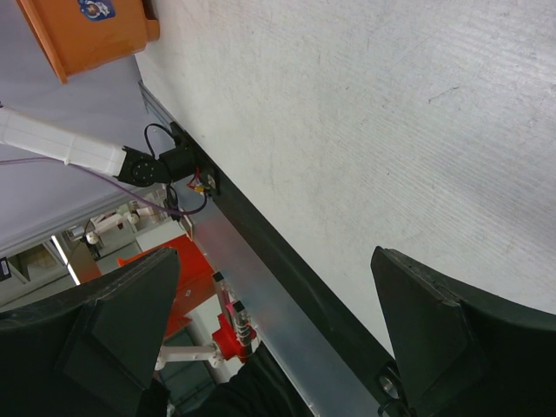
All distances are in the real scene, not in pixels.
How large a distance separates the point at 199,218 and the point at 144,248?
2179 mm

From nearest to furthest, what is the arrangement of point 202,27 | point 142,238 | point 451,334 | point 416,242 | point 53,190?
1. point 451,334
2. point 416,242
3. point 202,27
4. point 53,190
5. point 142,238

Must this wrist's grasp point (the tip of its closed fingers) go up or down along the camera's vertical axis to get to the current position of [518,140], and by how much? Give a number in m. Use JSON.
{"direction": "up", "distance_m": 0.053}

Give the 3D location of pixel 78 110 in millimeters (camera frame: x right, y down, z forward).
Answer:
(-461, -225, 790)

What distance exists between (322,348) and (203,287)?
0.992 m

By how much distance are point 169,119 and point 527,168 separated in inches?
27.35

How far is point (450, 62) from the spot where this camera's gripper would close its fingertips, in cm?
14.4

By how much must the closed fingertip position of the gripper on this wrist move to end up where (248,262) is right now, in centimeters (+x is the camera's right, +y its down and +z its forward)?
(-5.4, 9.7, 57.0)

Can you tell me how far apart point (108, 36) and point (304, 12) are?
0.366 meters

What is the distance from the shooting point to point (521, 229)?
0.635 feet

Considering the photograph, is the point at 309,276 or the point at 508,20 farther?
the point at 309,276

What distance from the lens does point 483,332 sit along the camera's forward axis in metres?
0.069

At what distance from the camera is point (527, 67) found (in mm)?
157

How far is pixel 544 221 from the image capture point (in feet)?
0.594

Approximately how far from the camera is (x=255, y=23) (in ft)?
1.056

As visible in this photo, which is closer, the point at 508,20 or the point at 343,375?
the point at 508,20

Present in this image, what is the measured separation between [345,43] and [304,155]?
13.0cm

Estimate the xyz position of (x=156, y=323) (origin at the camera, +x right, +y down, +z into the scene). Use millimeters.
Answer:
(-42, 41, 120)

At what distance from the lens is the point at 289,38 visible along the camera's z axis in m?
0.290

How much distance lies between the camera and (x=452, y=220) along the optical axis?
23.2cm

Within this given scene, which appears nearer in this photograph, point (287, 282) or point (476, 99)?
point (476, 99)

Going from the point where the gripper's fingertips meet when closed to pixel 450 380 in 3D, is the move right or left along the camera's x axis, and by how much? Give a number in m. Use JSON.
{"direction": "right", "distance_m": 0.045}

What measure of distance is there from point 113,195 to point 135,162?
421 mm

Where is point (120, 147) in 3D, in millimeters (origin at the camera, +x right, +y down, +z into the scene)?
(-276, -107, 604)

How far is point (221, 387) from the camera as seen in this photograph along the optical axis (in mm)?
1147

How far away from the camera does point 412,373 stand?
0.106 metres

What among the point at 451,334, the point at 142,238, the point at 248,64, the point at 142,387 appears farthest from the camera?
the point at 142,238
